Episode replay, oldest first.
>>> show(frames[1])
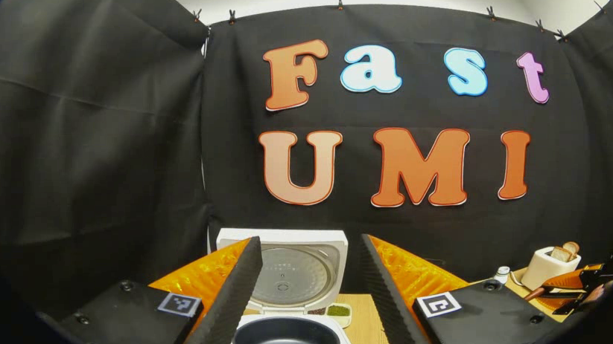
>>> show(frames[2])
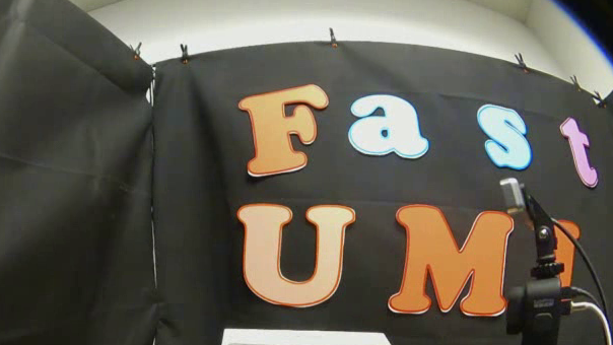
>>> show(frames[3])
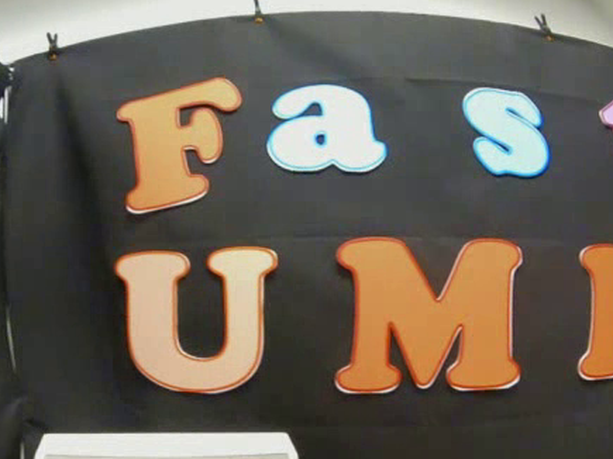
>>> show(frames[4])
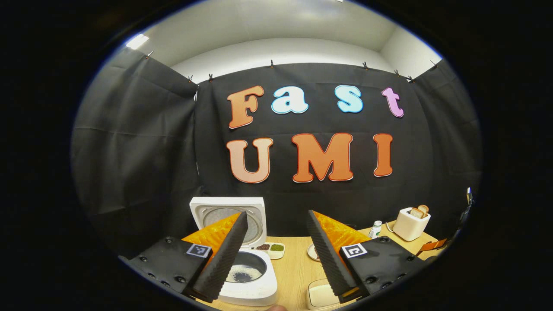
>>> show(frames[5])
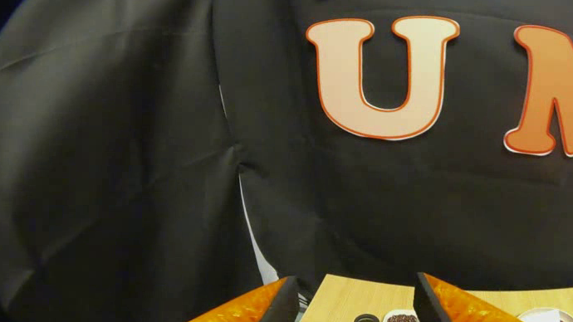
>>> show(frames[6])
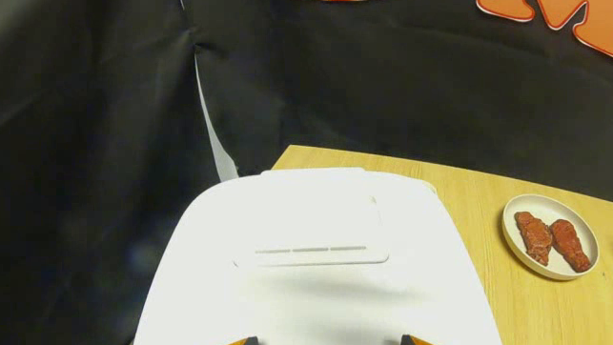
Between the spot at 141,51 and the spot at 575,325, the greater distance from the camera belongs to the spot at 141,51.
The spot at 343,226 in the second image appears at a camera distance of 948 millimeters.
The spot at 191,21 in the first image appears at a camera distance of 845 millimeters.
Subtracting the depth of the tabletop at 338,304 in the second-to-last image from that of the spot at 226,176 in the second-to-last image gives 284 millimeters.
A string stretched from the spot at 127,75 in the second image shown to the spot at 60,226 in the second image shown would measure 711 millimeters.
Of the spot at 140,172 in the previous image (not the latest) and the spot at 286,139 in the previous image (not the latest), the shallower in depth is the spot at 140,172 in the previous image (not the latest).
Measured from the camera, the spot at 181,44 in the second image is 1268 millimeters away.
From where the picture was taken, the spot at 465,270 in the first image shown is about 770 millimeters away.
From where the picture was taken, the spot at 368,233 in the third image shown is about 902 millimeters away.
